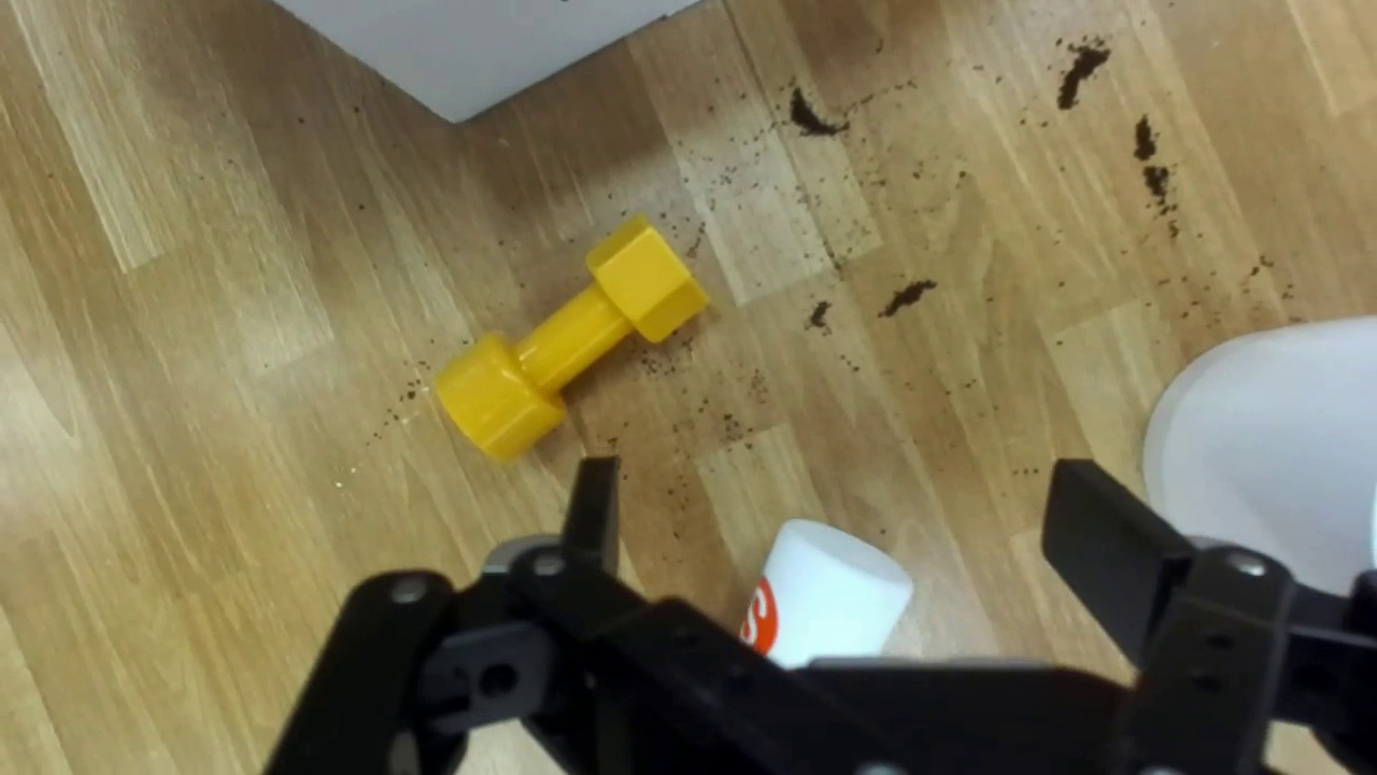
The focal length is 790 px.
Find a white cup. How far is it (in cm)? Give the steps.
Pixel: (834, 590)
Endpoints: (763, 574), (888, 636)
Size in pixels = sqrt((888 - 763)**2 + (636 - 574)**2) = 140 px
Actual size ~ 3.3 cm
Depth = focal length * actual size / size in pixels = 790 * 3.3 / 140 = 18.6 cm
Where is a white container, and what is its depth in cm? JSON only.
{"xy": [1260, 448], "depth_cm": 15.4}
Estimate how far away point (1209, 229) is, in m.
0.20
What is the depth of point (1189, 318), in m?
0.20
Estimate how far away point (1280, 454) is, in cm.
14.7
